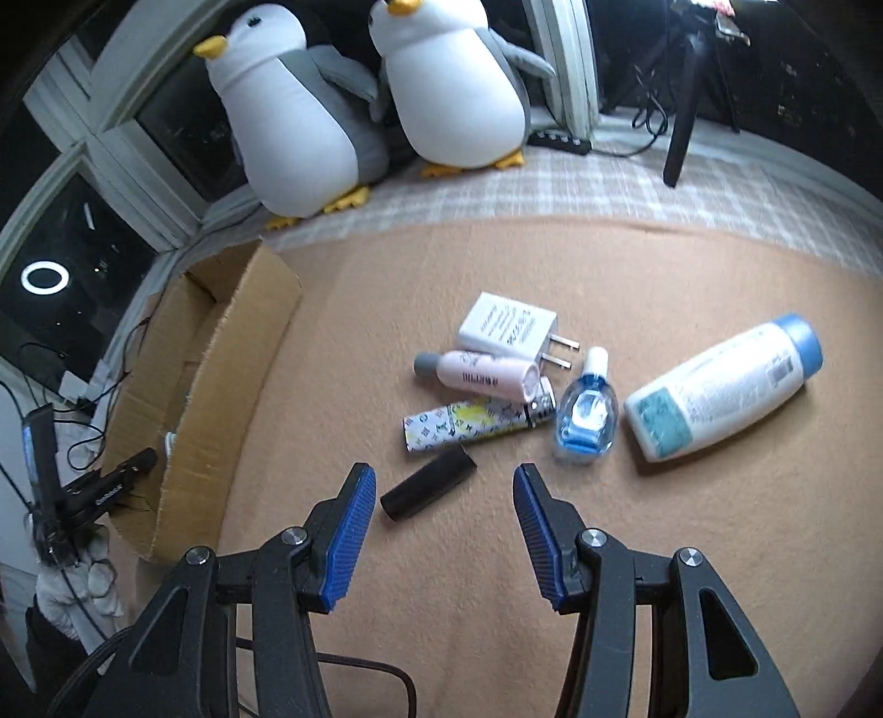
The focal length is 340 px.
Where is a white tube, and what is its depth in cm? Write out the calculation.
Location: (501, 377)
Opposite edges: (473, 391), (481, 353)
Size in pixels = √((481 − 473)² + (391 − 353)²) = 39 px
Actual size ≈ 1.9 cm
Depth = focal length × actual size / size in pixels = 340 × 1.9 / 39 = 16.6 cm
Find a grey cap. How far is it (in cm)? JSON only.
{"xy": [424, 362], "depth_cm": 19.2}
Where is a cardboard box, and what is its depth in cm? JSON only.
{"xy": [170, 505], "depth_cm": 15.6}
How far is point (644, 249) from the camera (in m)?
0.20
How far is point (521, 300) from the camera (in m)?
0.21
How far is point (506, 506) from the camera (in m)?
0.16
